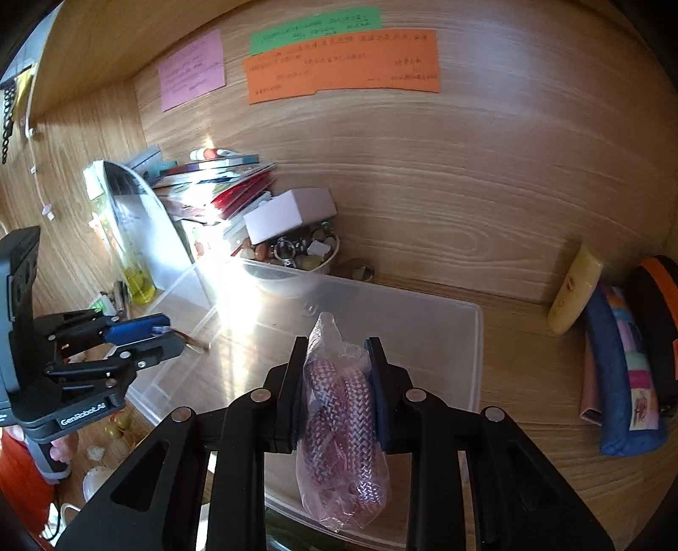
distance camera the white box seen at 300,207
23.0 cm.
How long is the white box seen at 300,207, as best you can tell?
9.6 cm.
